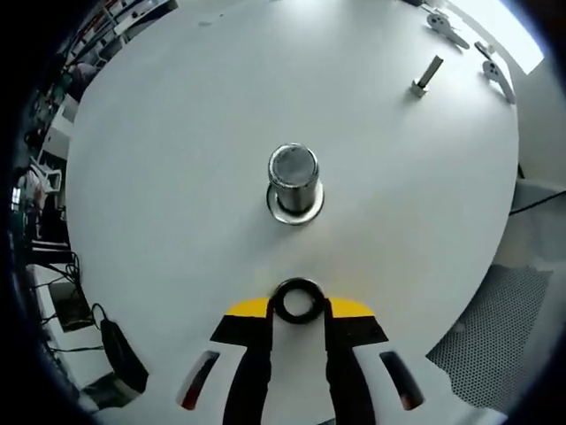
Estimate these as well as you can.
[request] Where in the image do you see a thick metal stud, and how far from the camera (in cm)?
[reply] column 293, row 181, 7 cm
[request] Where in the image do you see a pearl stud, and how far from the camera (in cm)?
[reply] No pearl stud in view, so I can't say.
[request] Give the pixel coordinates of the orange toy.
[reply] The camera can't see the orange toy from here.
[request] Is a white table in the frame? Yes or no?
[reply] yes
